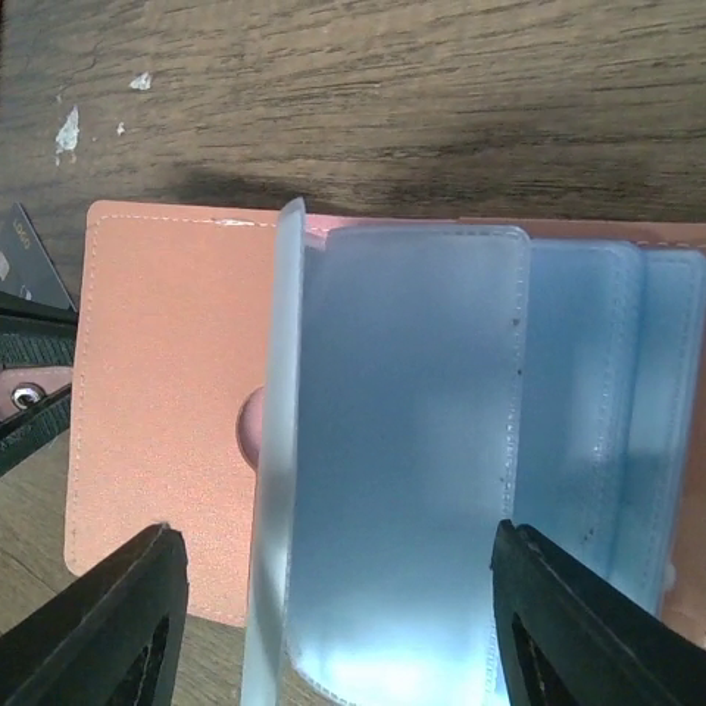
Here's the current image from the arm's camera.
If a ripple spread out evenly in all directions from the camera, which object would it pass first, the tan leather at (x=177, y=275) or the black card at (x=19, y=268)?
The tan leather.
Horizontally in the camera view, the space between the tan leather at (x=177, y=275) and the black card at (x=19, y=268) lies on which side of the black card at (x=19, y=268), right or left?
Right.
If a scanner read the photo column by column starting from the left, which would it reach first: the tan leather at (x=177, y=275) or the black card at (x=19, y=268)?
The black card.
